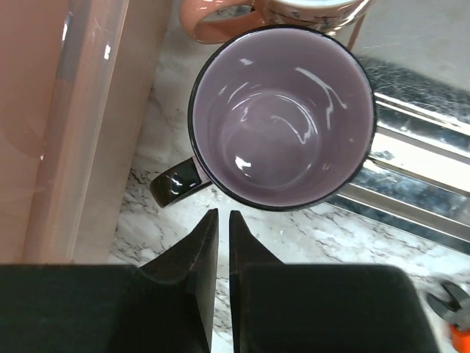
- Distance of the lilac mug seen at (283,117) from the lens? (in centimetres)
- 19.2 centimetres
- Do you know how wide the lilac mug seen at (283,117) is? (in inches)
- 3.5 inches
